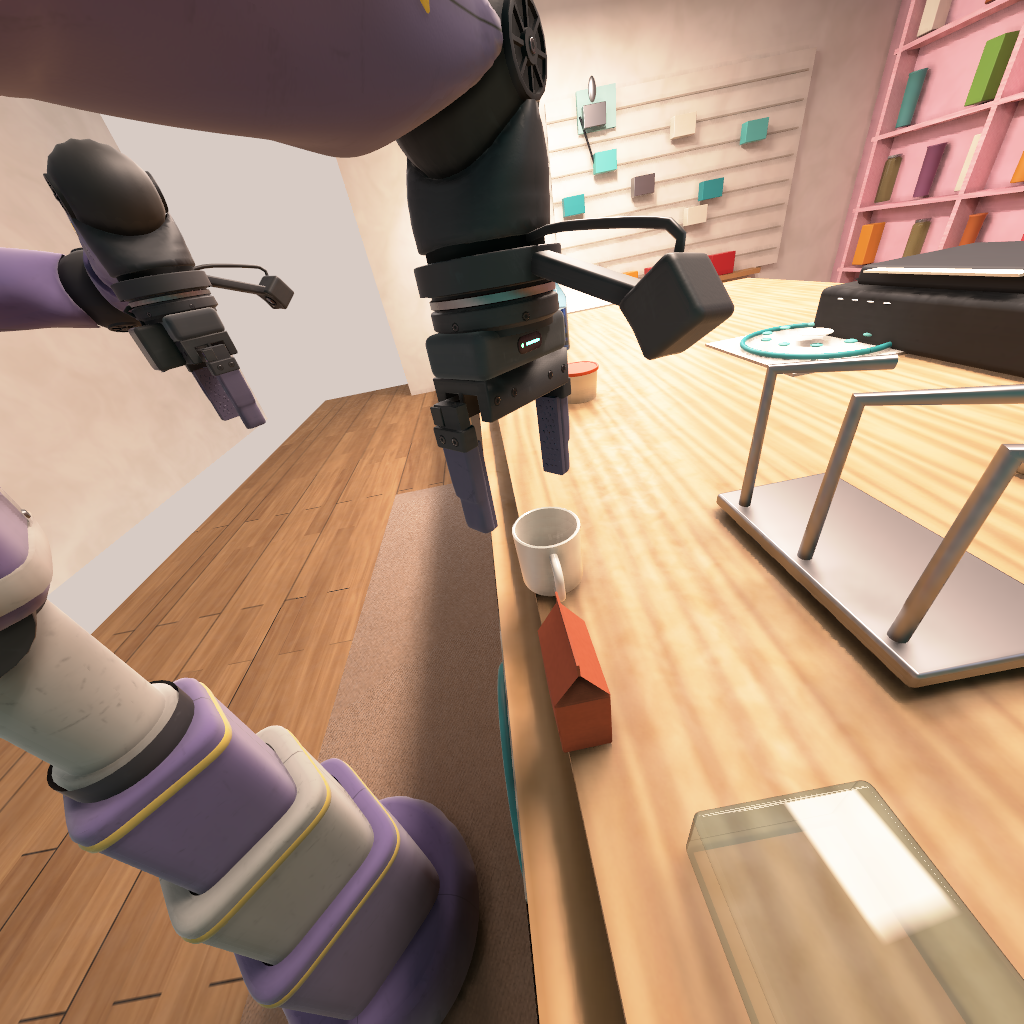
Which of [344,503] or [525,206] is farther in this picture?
[344,503]

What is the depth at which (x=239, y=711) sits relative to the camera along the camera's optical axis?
155.6cm

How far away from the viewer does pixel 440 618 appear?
1768mm

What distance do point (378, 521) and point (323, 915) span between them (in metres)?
2.152

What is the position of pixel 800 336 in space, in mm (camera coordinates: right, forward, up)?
(944, 1248, 574)

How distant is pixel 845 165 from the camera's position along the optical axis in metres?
4.220

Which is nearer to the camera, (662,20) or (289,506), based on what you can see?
(289,506)

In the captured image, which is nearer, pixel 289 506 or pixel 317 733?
pixel 317 733

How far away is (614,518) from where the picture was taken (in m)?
0.637

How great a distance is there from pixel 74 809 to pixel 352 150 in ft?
2.124

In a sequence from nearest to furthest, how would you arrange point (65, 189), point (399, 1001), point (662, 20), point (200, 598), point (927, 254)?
point (65, 189), point (399, 1001), point (927, 254), point (200, 598), point (662, 20)

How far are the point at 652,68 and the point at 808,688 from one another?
5609mm

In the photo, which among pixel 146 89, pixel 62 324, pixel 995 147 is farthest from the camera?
pixel 995 147

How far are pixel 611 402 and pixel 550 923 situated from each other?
1.026 m

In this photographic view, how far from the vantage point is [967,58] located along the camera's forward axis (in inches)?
109.48

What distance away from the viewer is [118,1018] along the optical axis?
916 mm

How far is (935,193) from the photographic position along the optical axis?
3.120m

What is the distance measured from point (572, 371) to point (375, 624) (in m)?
1.437

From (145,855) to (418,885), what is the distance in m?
0.550

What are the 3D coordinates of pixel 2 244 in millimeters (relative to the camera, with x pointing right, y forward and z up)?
(-3562, 2666, 1870)

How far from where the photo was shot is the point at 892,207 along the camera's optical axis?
130.41 inches

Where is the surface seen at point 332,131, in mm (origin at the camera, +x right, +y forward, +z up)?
(-50, 107, 107)

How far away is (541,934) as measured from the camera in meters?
0.307
